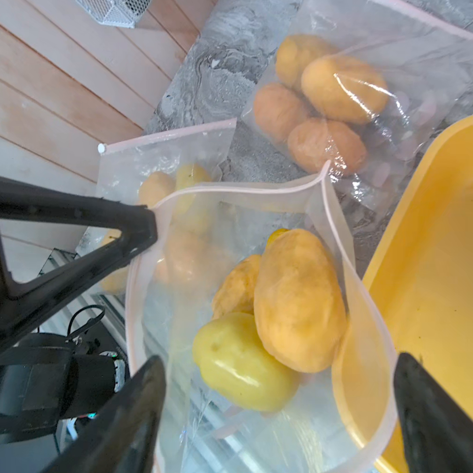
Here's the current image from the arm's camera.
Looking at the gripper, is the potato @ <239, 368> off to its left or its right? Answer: Left
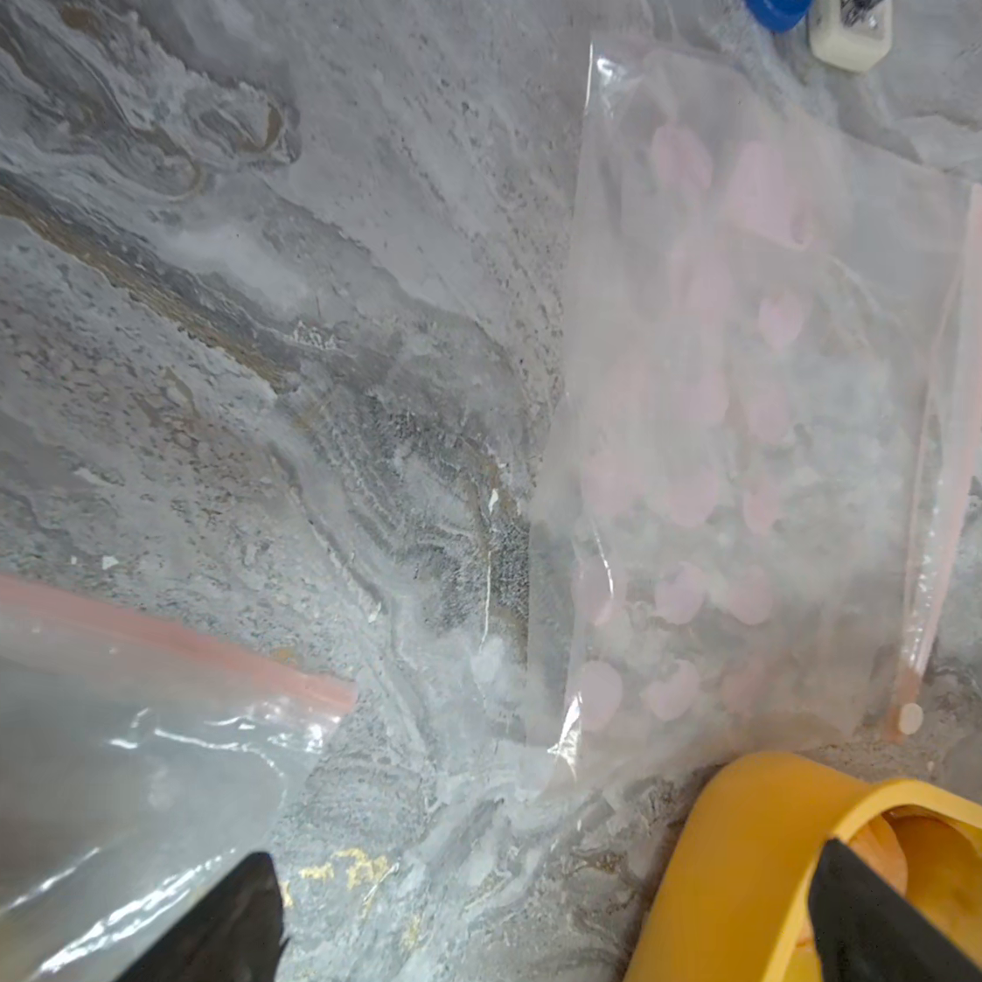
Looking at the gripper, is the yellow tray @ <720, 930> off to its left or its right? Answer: Right
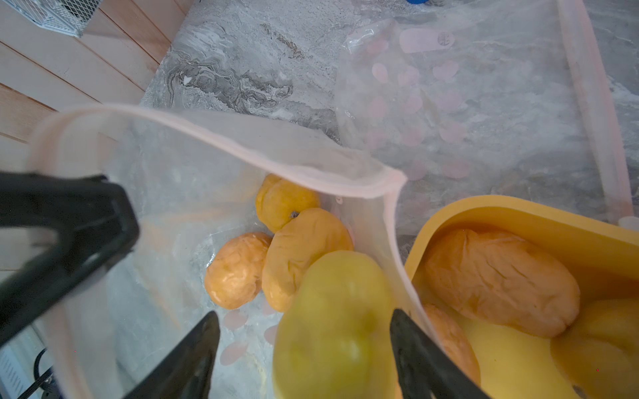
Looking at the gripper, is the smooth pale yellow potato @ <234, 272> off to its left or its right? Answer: Left
